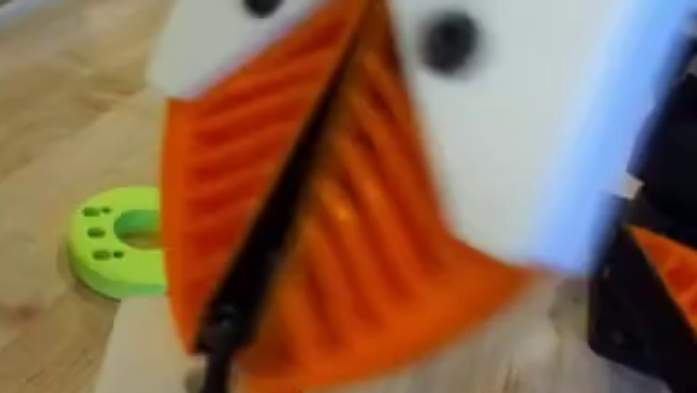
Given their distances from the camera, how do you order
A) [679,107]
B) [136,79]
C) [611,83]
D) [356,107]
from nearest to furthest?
[611,83]
[356,107]
[679,107]
[136,79]

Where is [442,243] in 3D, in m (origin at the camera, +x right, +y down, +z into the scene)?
(0.017, 0.009, 0.124)

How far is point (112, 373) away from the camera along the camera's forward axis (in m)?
0.122

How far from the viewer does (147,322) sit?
137 millimetres

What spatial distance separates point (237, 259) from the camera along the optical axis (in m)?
0.149

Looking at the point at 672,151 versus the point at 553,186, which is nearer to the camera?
the point at 553,186

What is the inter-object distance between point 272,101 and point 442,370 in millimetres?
270

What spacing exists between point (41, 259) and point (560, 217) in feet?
1.093

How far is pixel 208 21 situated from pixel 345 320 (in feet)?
0.258

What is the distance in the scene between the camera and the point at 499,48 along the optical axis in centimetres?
11.6

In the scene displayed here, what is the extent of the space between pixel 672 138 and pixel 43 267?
1.255 ft

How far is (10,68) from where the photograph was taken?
0.529 m

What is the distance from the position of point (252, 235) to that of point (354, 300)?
0.100 ft

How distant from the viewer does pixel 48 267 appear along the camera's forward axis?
1.202 ft

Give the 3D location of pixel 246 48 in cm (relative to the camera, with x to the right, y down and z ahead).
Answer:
(-2.3, -3.4, 15.2)

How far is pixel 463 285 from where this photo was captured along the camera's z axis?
12.2 centimetres

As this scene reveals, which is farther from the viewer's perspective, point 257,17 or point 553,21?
point 257,17

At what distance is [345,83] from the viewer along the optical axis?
0.461ft

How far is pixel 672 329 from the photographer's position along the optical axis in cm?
19.8

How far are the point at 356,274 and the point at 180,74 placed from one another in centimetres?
6.8

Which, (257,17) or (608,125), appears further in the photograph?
(257,17)

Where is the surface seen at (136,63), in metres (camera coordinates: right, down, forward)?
(-0.189, -0.118, 0.586)

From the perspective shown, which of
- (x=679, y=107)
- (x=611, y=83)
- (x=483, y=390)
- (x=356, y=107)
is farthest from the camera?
(x=679, y=107)
